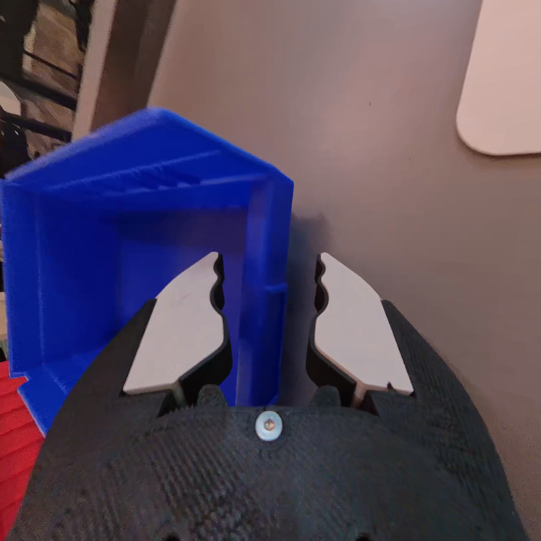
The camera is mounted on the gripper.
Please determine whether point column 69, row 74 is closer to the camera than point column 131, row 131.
no
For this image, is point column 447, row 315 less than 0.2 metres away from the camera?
yes
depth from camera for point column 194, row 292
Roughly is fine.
around 0.09 metres
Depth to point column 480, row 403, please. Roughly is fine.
around 0.11 metres
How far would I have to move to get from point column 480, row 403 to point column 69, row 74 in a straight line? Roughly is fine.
around 3.31 metres
